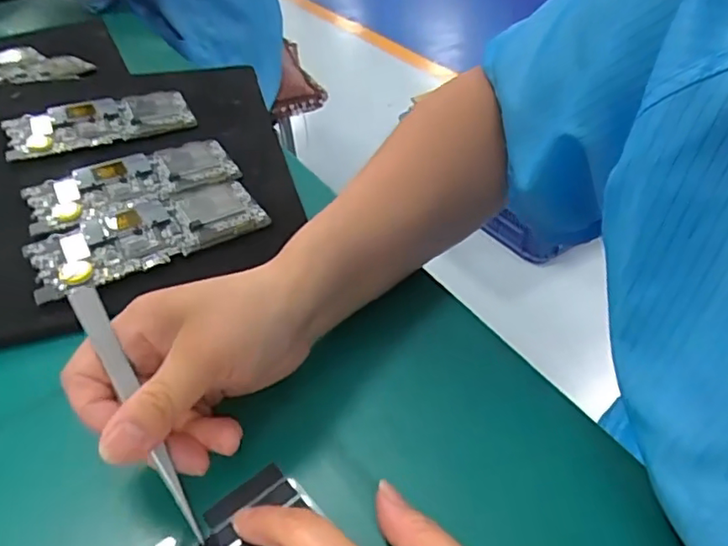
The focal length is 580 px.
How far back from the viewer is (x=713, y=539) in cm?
21.4

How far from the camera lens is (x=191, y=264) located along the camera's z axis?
39.3 cm

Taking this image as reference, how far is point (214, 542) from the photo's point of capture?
0.259 m

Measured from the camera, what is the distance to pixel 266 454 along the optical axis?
294 millimetres

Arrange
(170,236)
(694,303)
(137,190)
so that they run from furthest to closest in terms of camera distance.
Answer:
1. (137,190)
2. (170,236)
3. (694,303)

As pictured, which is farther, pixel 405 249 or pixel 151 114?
pixel 151 114

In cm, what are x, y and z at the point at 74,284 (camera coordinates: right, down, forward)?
(-18.3, 0.7, 37.1)

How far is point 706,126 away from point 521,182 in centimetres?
14.2

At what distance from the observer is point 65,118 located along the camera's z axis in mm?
516

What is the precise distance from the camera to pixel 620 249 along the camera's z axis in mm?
242

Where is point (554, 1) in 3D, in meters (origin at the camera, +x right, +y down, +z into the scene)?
(0.110, -0.157, 0.338)

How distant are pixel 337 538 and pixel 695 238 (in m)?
0.178

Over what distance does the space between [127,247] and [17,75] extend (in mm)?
364

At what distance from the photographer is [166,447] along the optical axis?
25.9 cm

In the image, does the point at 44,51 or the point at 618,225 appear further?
the point at 44,51

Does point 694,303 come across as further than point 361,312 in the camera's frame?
No

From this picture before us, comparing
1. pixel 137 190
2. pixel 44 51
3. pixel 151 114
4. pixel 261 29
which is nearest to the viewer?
pixel 137 190

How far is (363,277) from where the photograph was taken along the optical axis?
1.084 ft

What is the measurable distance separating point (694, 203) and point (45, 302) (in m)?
0.353

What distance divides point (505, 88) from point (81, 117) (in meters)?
0.375

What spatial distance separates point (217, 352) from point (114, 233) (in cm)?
18.9

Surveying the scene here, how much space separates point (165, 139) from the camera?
509mm

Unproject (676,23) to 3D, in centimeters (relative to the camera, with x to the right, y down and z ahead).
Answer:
(11.1, -8.8, 20.6)
